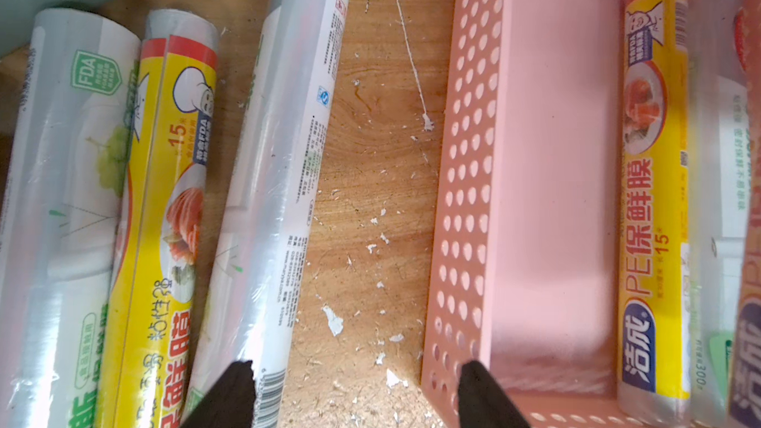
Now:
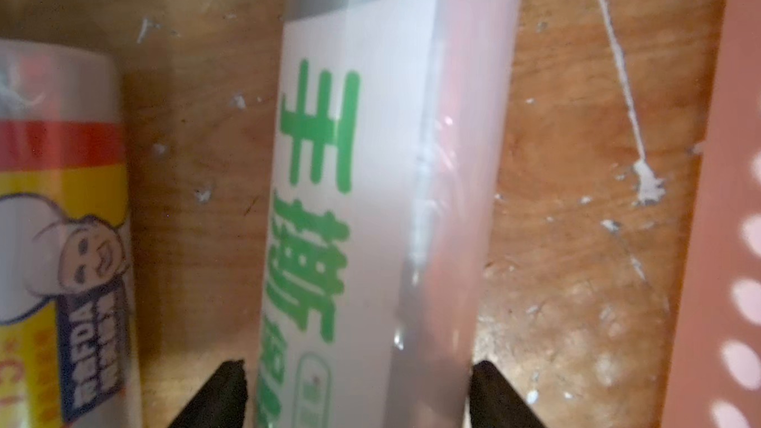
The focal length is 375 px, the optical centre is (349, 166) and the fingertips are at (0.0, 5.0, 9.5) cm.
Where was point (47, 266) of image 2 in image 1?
[198, 97]
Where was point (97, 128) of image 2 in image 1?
[214, 55]
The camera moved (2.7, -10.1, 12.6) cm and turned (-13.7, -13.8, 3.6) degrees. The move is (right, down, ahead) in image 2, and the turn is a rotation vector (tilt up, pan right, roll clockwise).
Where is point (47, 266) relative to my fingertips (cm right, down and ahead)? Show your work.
Match in image 1: (198, 97)
Lens distortion: small
Without the rotation = (198, 97) rotated by (13.7, 13.8, -3.6) degrees = (282, 13)
Parallax in y = 13 − 266 = -253 px
Pixels from centre = 13 − 166 = -153 px
Depth = (focal length × move down − pixels from centre × move ahead) ÷ parallax = (375 × (-10.1) − (-153) × 12.6) ÷ (-253) = (-3787.5 − (-1927.8)) ÷ (-253) = -1859.7 ÷ (-253) = 7.4 cm
Right of the camera ≈ -6.0 cm
Down from the camera ≈ 1.8 cm
From the fingertips = (right, down, depth) − fingertips = (-6.0, 1.8, 7.4) − (0.0, 5.0, 9.5) = (-6.0, -3.2, -2.1) cm
Between the fingers? no
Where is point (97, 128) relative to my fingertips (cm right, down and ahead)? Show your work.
Match in image 1: (214, 55)
Lens distortion: small
Without the rotation = (214, 55) rotated by (13.7, 13.8, -3.6) degrees = (292, -35)
Parallax in x = 292 − 97 = 195 px
Pixels from centre = 292 − 349 = -57 px
Depth = (focal length × move right − pixels from centre × move ahead) ÷ parallax = (375 × 2.7 − (-57) × 12.6) ÷ 195 = (1012.5 − (-718.2)) ÷ 195 = 1730.7 ÷ 195 = 8.9 cm
Right of the camera = (x − centre x) × depth ÷ focal length = (97 − 349) × 8.9 ÷ 375 = -6.0 cm
Down from the camera = (y − centre y) × depth ÷ focal length = (128 − 166) × 8.9 ÷ 375 = -0.9 cm
From the fingertips = (right, down, depth) − fingertips = (-6.0, -0.9, 8.9) − (0.0, 5.0, 9.5) = (-6.0, -5.9, -0.6) cm
Between the fingers? no
